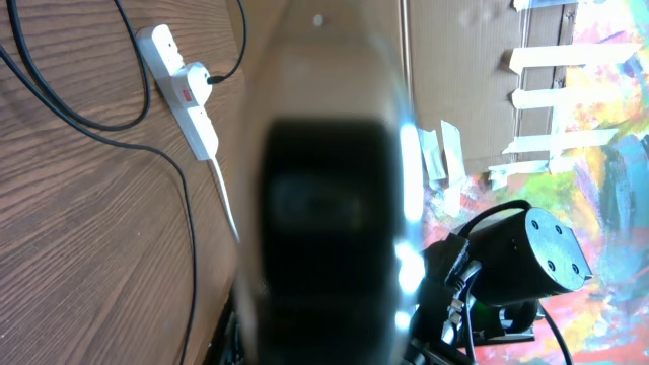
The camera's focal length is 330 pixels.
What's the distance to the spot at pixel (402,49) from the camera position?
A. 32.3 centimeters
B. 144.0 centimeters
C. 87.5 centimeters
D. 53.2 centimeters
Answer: C.
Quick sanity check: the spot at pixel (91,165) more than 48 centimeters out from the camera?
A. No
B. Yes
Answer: A.
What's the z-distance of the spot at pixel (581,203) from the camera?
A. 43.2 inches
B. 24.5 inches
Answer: A.
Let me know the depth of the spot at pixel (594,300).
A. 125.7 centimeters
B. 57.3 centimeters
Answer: A.
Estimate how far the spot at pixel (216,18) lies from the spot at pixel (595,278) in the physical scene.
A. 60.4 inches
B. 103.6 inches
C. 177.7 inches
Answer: A.
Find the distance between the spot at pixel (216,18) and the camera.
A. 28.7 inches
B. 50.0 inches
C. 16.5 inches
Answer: A.
